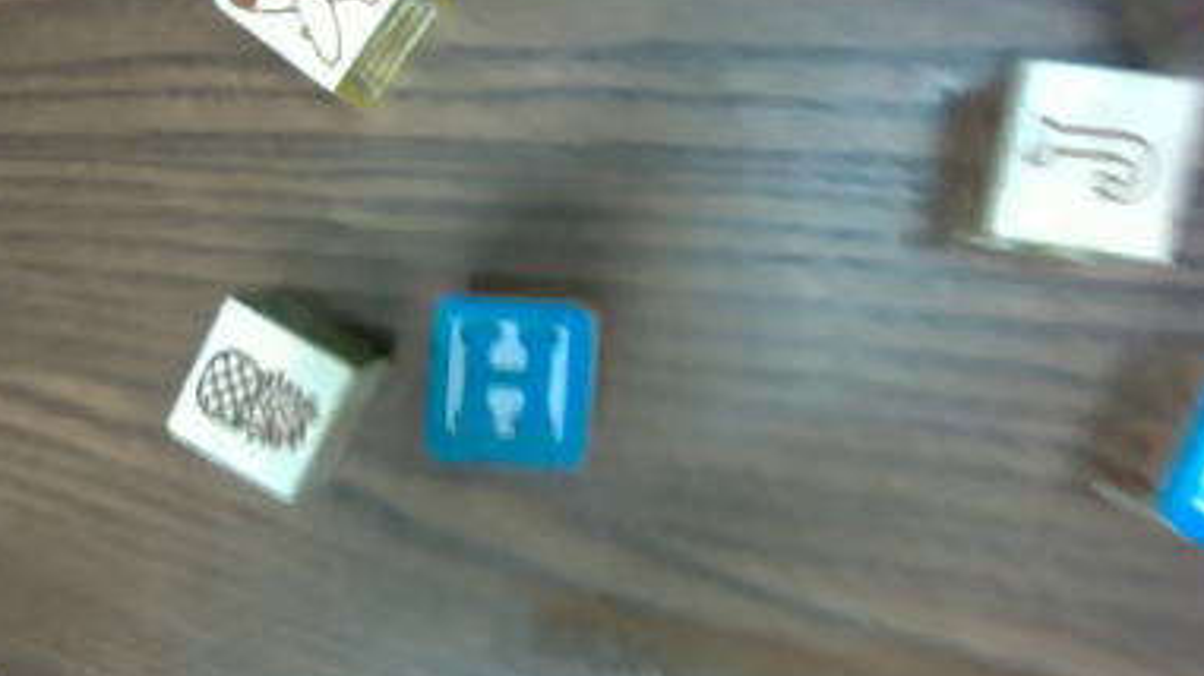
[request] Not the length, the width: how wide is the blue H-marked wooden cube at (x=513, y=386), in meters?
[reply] 0.031 meters
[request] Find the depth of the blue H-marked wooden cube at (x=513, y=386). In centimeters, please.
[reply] 19.0 centimeters
